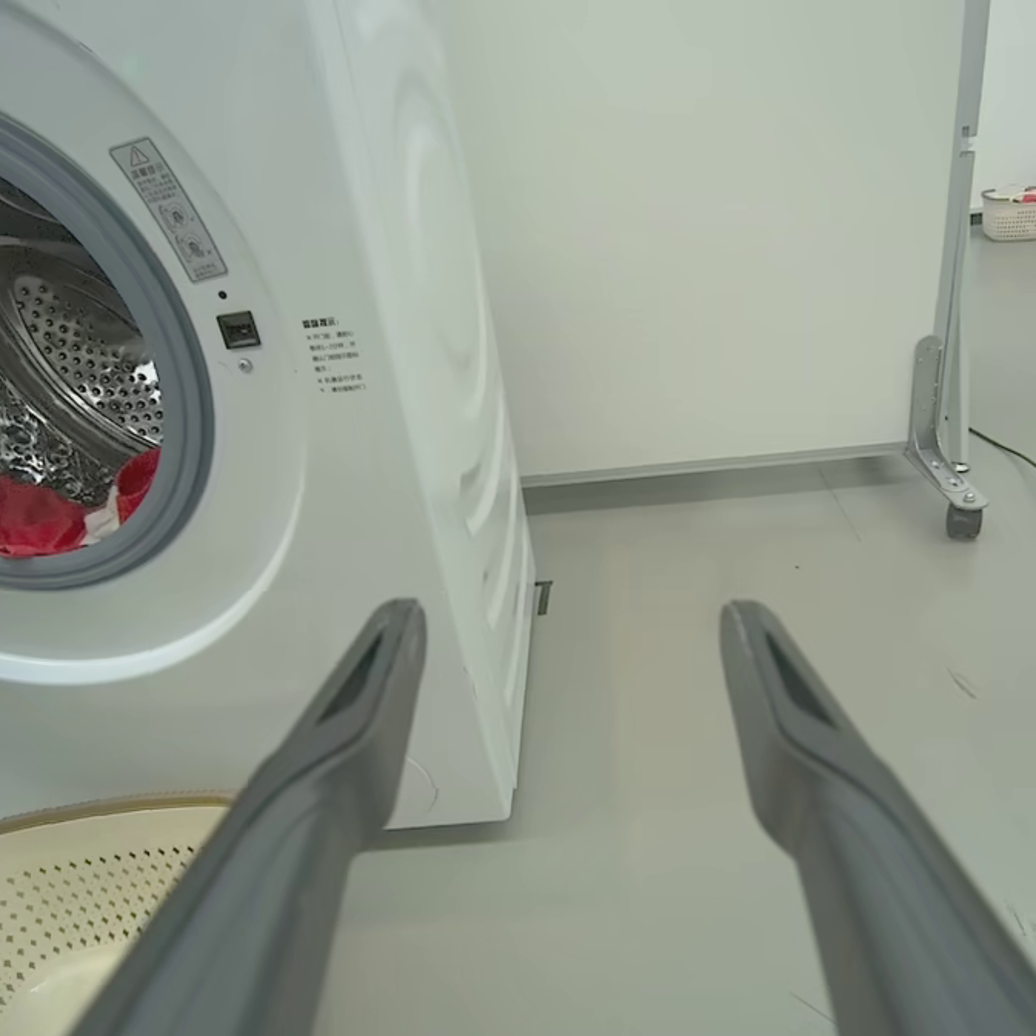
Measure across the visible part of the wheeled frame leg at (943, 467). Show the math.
Actual span ~ 24.1 cm
Edges: (914, 358), (963, 540)
Apparent span = sqrt((963 - 914)**2 + (540 - 358)**2) = 188 px
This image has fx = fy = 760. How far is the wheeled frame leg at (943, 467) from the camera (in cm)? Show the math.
Distance = focal length * actual span / apparent span = 760 * 24.1 / 188 = 97.4 cm
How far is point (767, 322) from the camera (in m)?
0.944
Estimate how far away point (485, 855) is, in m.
0.615
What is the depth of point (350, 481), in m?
0.451
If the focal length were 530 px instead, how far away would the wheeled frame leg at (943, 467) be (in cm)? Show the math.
Distance = focal length * actual span / apparent span = 530 * 24.1 / 188 = 67.9 cm
